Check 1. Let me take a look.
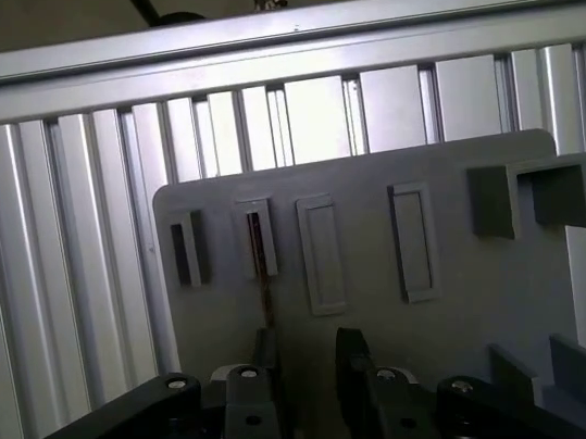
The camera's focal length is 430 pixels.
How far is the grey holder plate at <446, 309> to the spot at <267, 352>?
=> 12.6 centimetres
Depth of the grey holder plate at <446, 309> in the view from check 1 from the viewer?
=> 22.4 centimetres
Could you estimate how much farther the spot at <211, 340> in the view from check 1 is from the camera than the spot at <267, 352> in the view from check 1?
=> 8.8 centimetres
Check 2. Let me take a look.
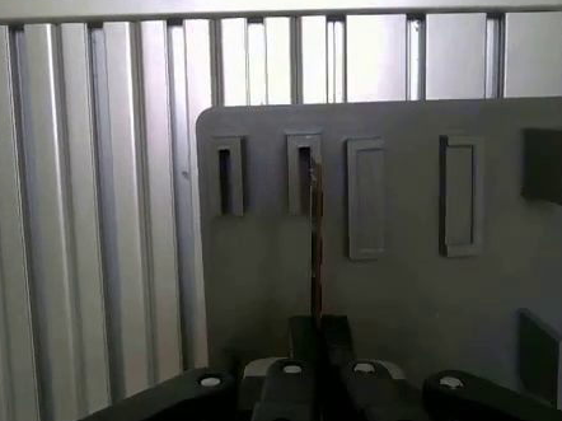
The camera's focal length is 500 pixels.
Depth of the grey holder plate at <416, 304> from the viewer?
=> 25.9 centimetres
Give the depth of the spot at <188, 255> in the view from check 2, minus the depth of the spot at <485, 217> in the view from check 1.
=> 5.6 centimetres
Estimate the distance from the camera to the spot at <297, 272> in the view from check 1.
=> 21.9 centimetres
